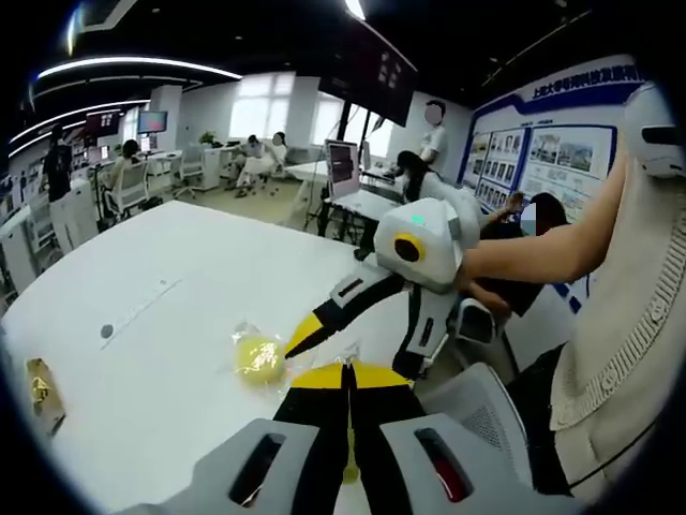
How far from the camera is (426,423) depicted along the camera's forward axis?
1.98 inches

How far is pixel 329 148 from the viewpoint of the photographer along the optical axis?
0.797 metres

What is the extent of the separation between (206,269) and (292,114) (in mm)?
4781

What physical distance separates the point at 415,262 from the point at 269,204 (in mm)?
3417

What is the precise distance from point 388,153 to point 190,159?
3.704 metres

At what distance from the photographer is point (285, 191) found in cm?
396.9

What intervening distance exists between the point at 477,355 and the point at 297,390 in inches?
71.94

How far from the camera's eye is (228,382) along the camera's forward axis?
0.292 meters

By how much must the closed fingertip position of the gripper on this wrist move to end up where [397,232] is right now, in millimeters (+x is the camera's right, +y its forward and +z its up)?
(40, 43, 69)

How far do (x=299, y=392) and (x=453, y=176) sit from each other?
4.720 m

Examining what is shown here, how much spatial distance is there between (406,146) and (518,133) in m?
2.541

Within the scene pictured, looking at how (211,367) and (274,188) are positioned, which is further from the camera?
(274,188)

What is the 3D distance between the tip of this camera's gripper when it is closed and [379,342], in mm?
348

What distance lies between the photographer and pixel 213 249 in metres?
0.615

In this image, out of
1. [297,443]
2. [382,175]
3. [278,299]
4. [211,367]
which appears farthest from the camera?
[382,175]

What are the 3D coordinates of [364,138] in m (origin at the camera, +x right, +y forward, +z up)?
(0.140, 1.661, 0.958)

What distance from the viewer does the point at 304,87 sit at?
3.799 metres

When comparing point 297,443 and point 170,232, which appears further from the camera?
point 170,232

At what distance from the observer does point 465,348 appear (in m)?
1.453

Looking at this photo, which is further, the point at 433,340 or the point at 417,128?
the point at 417,128

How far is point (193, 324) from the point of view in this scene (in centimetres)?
36.7

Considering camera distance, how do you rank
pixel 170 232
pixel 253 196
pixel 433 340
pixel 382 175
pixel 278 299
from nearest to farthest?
pixel 433 340 → pixel 278 299 → pixel 170 232 → pixel 382 175 → pixel 253 196

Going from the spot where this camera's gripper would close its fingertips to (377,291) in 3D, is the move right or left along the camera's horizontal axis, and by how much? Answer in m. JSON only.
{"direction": "right", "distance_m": 0.031}

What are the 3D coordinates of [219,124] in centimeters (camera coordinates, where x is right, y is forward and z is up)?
(-314.2, 420.6, 323.4)

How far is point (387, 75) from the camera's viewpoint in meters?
0.709

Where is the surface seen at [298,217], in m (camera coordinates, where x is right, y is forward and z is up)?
(-0.657, 2.958, 0.536)

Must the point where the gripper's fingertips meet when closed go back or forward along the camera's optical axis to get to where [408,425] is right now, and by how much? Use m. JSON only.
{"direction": "back", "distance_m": 0.073}
